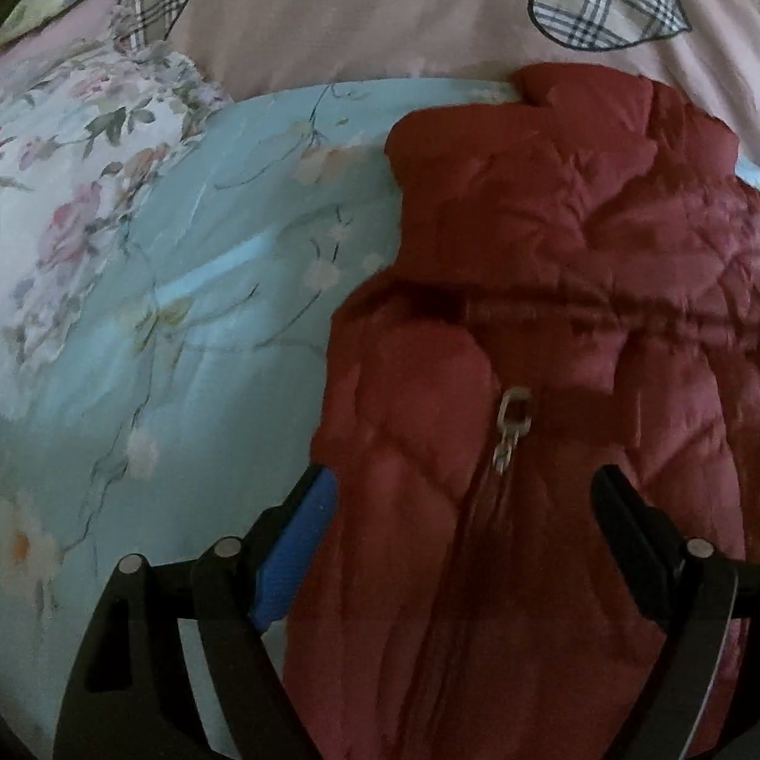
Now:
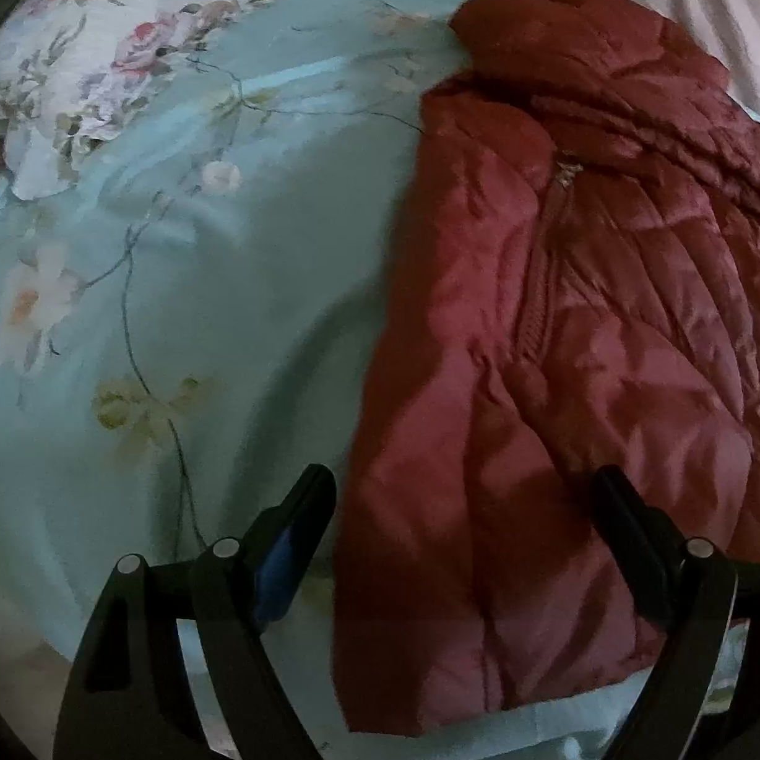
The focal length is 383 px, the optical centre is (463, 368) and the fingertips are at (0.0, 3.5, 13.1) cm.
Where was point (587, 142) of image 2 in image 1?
[544, 360]
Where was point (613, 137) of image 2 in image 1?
[581, 340]
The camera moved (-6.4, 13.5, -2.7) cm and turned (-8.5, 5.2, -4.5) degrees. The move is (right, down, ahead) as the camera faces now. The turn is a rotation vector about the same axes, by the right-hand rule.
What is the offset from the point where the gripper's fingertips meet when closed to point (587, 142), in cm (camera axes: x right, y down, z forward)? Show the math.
In image 1: (544, 360)
Lens distortion: too large to triangulate
Depth ≈ 22.5 cm
Right of the camera ≈ 8.7 cm
Down from the camera ≈ -15.9 cm
Offset = (right, down, depth) - fingertips = (8.7, -15.9, 22.5) - (0.0, 3.5, 13.1) = (8.7, -19.4, 9.4) cm
If I closed now, would that point be between the fingertips? no
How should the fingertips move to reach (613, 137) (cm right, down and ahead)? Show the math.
In image 1: (581, 340)
Lens distortion: too large to triangulate
Depth ≈ 23.2 cm
Right of the camera ≈ 11.1 cm
Down from the camera ≈ -17.2 cm
Offset = (right, down, depth) - fingertips = (11.1, -17.2, 23.2) - (0.0, 3.5, 13.1) = (11.1, -20.7, 10.1) cm
If I closed now, would that point be between the fingertips? no
